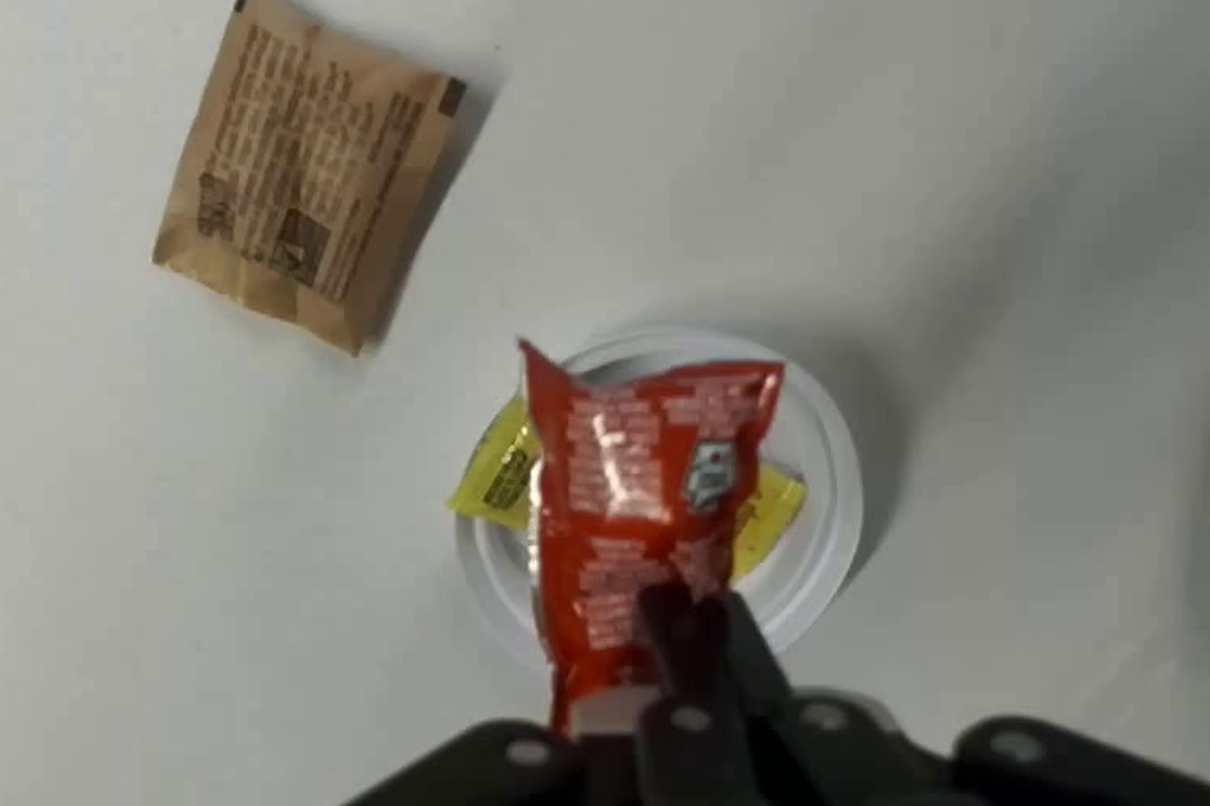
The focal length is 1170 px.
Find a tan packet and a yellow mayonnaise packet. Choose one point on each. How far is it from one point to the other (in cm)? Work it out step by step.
Tan packet: at (319, 133), depth ≈ 23.8 cm
Yellow mayonnaise packet: at (488, 498), depth ≈ 26.4 cm
Gap across the image ≈ 8.1 cm
Depth gap = 26.4 - 23.8 = 2.6 cm
Total distance = √(gap across the image² + depth gap²) = √(8.1² + 2.6²) = 8.5 cm
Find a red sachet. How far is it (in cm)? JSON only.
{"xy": [645, 474], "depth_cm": 15.0}
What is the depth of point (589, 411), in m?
0.149
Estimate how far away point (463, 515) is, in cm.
27.0
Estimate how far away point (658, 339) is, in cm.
26.1
